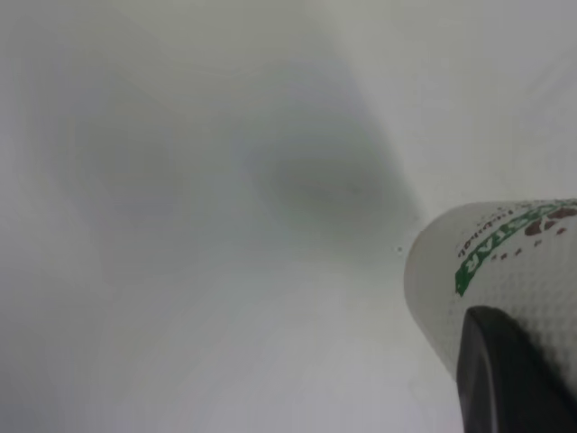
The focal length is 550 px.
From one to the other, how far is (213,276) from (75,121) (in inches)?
3.99

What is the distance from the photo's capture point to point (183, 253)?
0.929 feet

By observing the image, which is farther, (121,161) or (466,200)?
(466,200)

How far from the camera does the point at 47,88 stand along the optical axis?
0.264 m

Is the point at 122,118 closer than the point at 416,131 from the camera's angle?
Yes

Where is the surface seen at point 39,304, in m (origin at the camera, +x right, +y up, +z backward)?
(-0.123, -0.039, -0.270)

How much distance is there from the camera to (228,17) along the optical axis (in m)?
0.279

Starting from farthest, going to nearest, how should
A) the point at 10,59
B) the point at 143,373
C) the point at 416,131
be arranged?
the point at 416,131 > the point at 143,373 > the point at 10,59

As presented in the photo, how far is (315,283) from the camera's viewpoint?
0.985 ft

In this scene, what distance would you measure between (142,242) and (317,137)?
4.15 inches

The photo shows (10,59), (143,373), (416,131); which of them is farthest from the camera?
(416,131)

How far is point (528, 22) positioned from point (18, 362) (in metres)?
0.324

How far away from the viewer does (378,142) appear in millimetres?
301

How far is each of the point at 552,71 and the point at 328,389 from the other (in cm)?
22.1

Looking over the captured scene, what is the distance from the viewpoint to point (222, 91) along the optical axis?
28.1cm

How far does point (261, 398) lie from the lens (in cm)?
29.8

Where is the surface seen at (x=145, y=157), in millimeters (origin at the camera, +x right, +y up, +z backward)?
(-74, 33, -276)

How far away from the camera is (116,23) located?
10.57 inches

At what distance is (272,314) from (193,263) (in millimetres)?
51

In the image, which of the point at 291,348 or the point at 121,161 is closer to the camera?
the point at 121,161

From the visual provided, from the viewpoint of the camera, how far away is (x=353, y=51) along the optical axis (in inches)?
11.58

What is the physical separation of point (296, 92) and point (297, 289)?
0.343 feet

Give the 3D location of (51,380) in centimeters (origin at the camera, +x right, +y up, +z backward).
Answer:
(-11.9, -7.7, -27.3)
